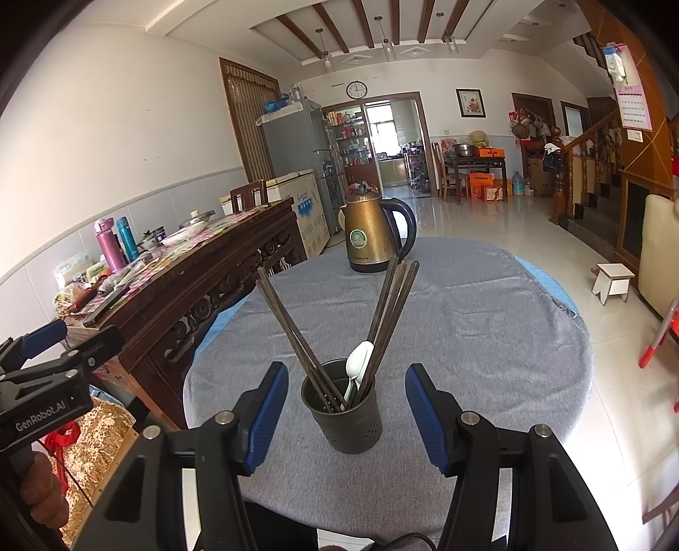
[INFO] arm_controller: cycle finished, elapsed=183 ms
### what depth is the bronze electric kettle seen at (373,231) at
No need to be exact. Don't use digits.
sixty-seven centimetres

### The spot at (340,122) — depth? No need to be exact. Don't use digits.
three hundred ninety-eight centimetres

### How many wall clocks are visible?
There is one wall clock.

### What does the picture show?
A round table with a grey cloth holds a kettle and a dark cup of chopsticks and white spoons, with black and blue gripper jaws in front and a home interior behind.

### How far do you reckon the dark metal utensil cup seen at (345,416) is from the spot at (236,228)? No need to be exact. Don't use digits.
seventy centimetres

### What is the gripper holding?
Nothing

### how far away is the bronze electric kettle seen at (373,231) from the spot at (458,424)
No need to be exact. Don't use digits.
sixty-four centimetres

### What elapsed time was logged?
183 ms

